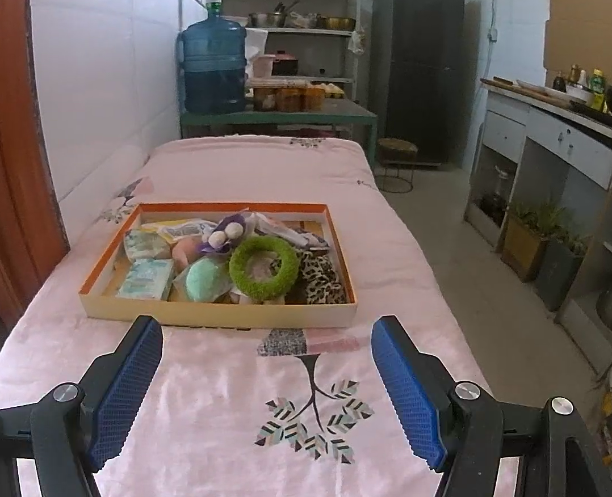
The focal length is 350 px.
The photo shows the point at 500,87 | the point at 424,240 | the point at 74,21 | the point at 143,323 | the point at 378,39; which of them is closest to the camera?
the point at 143,323

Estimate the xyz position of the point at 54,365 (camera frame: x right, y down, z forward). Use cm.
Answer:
(-24.5, 12.2, 26.8)

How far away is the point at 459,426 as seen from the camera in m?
0.071

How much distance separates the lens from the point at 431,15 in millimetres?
1873

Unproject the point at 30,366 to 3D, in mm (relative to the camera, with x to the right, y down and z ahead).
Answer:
(-272, 127, 258)

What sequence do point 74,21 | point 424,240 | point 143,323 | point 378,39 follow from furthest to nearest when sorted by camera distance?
1. point 378,39
2. point 424,240
3. point 74,21
4. point 143,323

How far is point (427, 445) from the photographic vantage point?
0.239ft

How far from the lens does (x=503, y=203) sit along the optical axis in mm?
1527

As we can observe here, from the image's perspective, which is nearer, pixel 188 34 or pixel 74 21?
pixel 74 21

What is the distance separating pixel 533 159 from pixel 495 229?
1.308ft

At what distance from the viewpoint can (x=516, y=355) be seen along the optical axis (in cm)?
98.9

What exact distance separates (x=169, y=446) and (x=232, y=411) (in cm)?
6.2

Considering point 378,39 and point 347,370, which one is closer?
point 347,370

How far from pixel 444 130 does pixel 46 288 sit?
8.512 ft

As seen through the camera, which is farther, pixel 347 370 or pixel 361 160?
pixel 361 160

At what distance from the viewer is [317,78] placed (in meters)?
2.216

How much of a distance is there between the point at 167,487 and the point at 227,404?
0.306 feet

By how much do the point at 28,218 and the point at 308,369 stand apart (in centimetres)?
39.8

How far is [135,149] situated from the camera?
775mm

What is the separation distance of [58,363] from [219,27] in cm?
131.0

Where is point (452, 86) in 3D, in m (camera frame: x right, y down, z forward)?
(1.094, -1.145, 2.190)

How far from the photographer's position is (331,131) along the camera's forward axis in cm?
212.1

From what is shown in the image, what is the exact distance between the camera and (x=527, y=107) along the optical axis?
3.802 ft
